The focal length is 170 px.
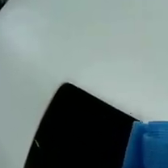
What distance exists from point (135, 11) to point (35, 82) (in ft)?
0.526

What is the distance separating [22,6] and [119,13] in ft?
1.103

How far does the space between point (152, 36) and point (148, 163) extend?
0.424 ft

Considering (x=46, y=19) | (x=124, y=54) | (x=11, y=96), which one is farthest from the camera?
(x=46, y=19)

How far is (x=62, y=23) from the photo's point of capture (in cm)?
26.0

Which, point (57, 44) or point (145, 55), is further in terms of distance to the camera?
point (57, 44)

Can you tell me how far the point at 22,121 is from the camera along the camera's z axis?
227 mm

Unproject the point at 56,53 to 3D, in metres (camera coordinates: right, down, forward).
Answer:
(-0.041, -0.042, 0.236)

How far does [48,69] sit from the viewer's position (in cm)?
23.1

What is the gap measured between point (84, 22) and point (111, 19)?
1.73 inches

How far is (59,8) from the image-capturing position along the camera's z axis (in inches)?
11.41

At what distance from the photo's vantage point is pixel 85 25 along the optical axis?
0.744 ft

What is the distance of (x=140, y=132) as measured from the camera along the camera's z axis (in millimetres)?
104

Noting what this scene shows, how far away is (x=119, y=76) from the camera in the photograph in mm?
167

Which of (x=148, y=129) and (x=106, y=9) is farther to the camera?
(x=106, y=9)

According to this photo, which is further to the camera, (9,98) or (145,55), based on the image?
(9,98)

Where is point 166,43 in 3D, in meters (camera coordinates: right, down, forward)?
(0.079, -0.042, 0.154)

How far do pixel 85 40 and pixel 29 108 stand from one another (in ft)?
0.378

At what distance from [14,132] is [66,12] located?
0.649 ft

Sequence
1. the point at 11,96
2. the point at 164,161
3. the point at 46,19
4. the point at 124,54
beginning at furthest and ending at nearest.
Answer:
the point at 46,19, the point at 11,96, the point at 124,54, the point at 164,161

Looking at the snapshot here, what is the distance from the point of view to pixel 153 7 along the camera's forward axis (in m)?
0.181

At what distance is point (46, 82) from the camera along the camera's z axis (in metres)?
0.224

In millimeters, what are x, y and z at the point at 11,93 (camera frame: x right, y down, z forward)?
(-123, 12, 266)
